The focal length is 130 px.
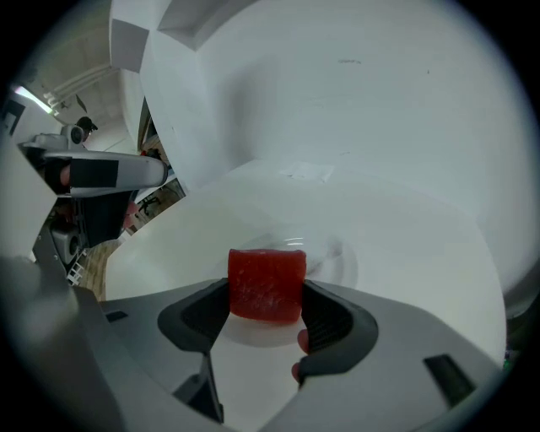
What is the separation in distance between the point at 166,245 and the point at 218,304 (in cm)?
22.0

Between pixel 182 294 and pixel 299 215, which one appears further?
pixel 299 215

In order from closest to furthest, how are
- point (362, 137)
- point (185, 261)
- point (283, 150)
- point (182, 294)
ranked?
1. point (182, 294)
2. point (185, 261)
3. point (362, 137)
4. point (283, 150)

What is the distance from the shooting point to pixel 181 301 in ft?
0.19

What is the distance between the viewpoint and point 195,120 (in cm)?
43.6

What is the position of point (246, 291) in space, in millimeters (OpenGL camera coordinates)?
(-20, -64, -98)

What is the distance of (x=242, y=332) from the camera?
11.0 cm

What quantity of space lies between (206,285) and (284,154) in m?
0.42

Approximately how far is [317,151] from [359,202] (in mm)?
192

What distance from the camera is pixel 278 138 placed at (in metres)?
0.38

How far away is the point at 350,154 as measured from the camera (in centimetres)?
27.6

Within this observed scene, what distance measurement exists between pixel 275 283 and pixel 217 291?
46mm

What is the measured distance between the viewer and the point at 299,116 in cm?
29.2

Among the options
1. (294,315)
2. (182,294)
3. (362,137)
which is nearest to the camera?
(182,294)

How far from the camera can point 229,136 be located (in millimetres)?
492

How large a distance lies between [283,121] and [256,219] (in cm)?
30.7

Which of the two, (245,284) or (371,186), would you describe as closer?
(245,284)

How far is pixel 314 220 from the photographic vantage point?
0.21 m

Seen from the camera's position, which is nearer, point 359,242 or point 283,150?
point 359,242

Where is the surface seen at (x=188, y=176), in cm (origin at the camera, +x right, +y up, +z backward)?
(-39.0, 18.5, -53.8)

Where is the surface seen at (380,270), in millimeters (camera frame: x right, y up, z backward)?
(147, -73, -130)

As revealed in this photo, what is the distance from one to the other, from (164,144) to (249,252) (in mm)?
857

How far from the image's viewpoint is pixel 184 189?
612 millimetres
